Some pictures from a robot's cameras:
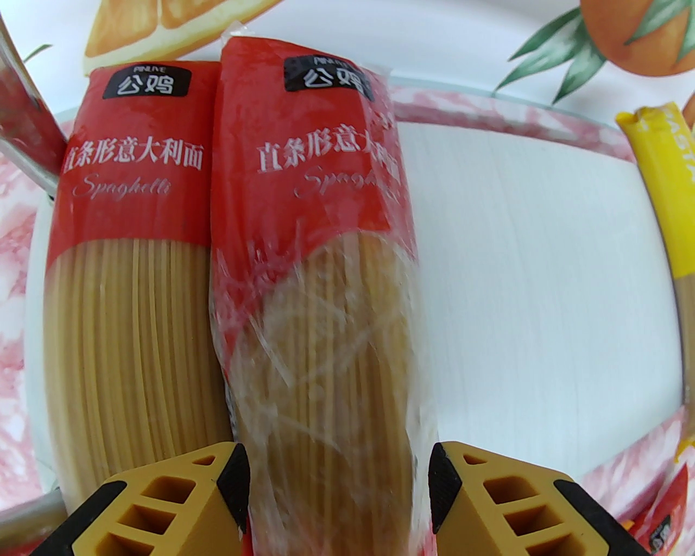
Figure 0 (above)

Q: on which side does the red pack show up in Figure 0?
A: left
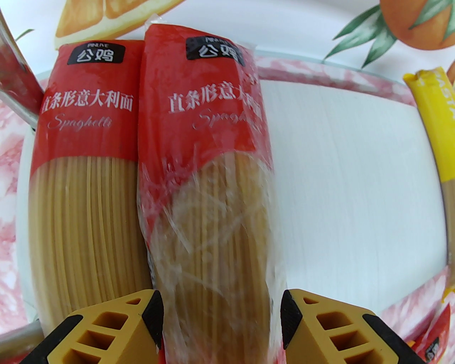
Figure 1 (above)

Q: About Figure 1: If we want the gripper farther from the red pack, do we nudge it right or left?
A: right
